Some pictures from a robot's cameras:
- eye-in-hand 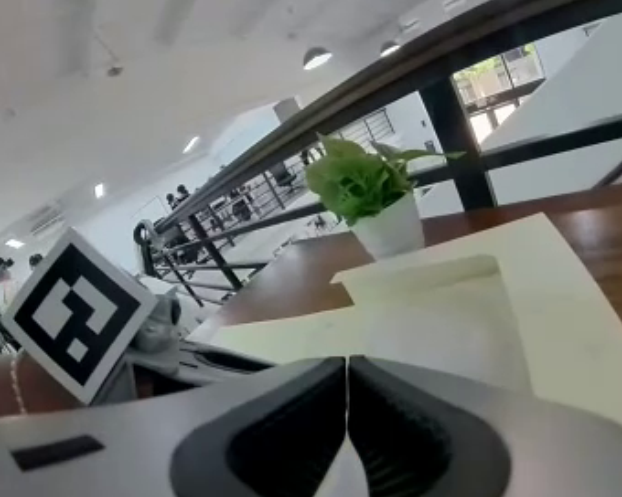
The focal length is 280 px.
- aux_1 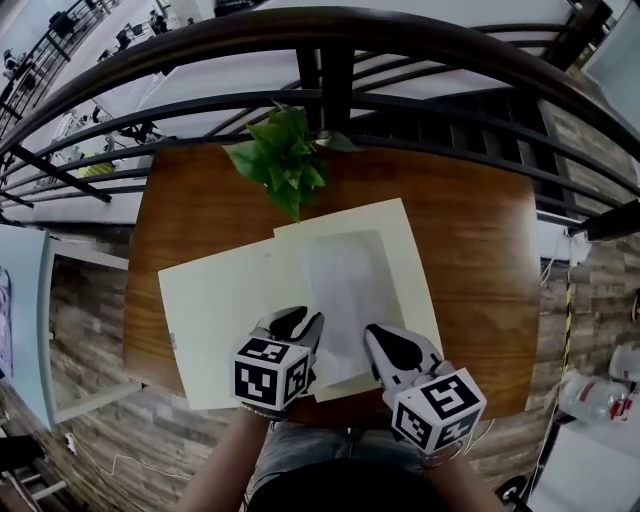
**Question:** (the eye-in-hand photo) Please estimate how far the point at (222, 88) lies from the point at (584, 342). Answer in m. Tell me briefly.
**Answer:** About 5.20 meters.

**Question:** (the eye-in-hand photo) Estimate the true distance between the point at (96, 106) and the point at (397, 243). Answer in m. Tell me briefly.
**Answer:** That's roughly 4.62 meters.

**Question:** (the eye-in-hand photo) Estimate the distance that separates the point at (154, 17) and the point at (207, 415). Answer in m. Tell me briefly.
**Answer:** Estimated: 4.54 meters.

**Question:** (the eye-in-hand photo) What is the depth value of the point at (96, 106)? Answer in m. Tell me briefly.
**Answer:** About 3.13 meters from the camera.

